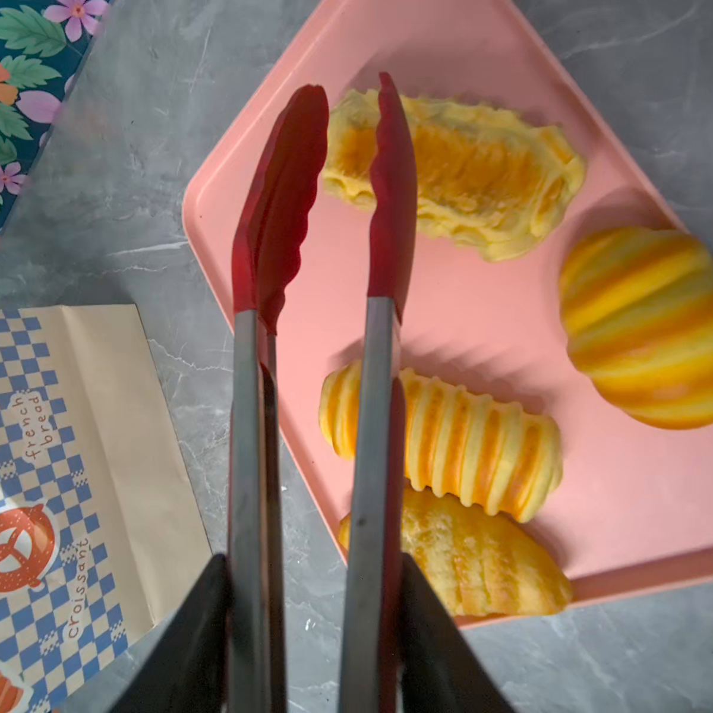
In image pixels, stepping by dx = x of the glossy yellow oblong toy loaf @ (661, 315) minus x of the ridged yellow loaf @ (491, 573) moves you which way, right or left?
Answer: right
If the column index for the ridged yellow loaf @ (491, 573) were accidentally copied from the glossy yellow oblong toy loaf @ (661, 315), would it be too large or too small, with columns numbered left to right?
Answer: too large
After a quarter turn to the left, which edge would the pink tray @ (672, 508) be closer to, the bottom or top?
Answer: top
